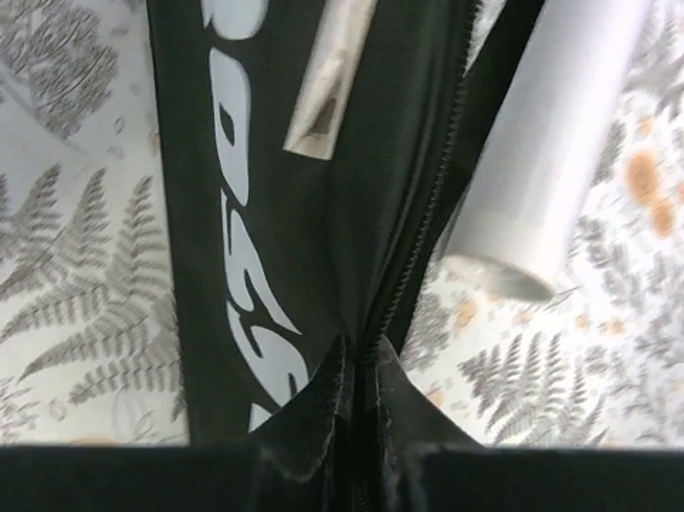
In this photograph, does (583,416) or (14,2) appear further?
(583,416)

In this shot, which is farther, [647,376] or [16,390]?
[647,376]

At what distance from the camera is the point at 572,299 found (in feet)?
1.287

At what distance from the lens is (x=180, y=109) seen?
0.249 meters

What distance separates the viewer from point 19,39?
23.7 centimetres

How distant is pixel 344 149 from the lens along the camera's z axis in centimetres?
12.0

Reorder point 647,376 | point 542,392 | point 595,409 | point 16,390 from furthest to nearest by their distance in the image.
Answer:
point 647,376 > point 595,409 > point 542,392 > point 16,390

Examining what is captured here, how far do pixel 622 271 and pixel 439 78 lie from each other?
1.230ft

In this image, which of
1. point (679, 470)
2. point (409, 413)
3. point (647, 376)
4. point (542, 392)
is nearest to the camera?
point (679, 470)

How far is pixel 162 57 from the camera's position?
250 millimetres

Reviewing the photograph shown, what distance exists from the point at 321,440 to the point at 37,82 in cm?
22.6

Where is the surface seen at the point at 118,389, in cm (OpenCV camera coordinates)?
(-10.1, 6.1, 25.4)

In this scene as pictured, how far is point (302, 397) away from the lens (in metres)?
0.099

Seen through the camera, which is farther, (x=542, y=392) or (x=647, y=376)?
(x=647, y=376)

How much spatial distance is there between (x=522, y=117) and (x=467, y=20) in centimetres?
22.0

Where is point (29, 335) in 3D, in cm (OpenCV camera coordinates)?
(-13.2, 3.4, 23.8)

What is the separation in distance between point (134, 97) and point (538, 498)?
26.4 centimetres

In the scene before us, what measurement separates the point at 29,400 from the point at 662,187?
0.458 meters

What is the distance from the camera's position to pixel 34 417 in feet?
0.782

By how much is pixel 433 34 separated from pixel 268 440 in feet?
0.247

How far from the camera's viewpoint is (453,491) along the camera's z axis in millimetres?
32

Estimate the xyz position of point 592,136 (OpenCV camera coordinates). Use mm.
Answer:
(143, -68, 313)

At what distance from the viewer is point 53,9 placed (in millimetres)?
243
